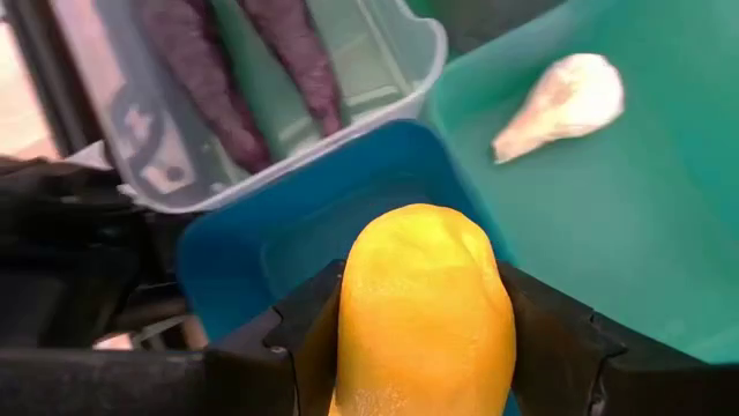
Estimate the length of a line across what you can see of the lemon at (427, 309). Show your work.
Real size ≈ 3.7 cm
Endpoints: (340, 309), (513, 309)
Size in pixels = 513 − 340 = 173 px
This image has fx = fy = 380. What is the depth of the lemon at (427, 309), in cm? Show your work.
Distance from the camera = focal length × real size ÷ size in pixels = 380 × 3.7 ÷ 173 = 8.1 cm
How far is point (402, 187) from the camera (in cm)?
21.9
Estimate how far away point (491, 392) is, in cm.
7.3
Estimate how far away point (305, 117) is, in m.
0.230
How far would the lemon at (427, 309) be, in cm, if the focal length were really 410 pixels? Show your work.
Distance from the camera = focal length × real size ÷ size in pixels = 410 × 3.7 ÷ 173 = 8.8 cm
